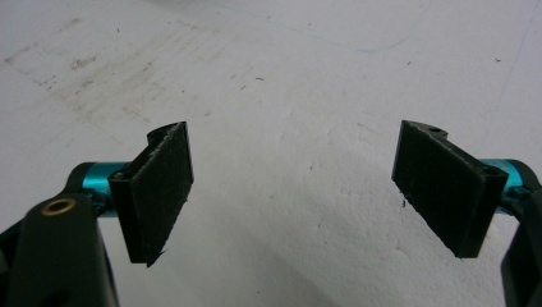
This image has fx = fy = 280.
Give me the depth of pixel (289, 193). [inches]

5.8 inches.

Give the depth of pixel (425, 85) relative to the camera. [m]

0.181 metres.

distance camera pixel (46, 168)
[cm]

17.3 centimetres.

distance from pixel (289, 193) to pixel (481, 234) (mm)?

87 millimetres.

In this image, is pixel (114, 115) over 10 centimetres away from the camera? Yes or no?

Yes.

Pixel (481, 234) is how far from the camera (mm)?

74 millimetres.

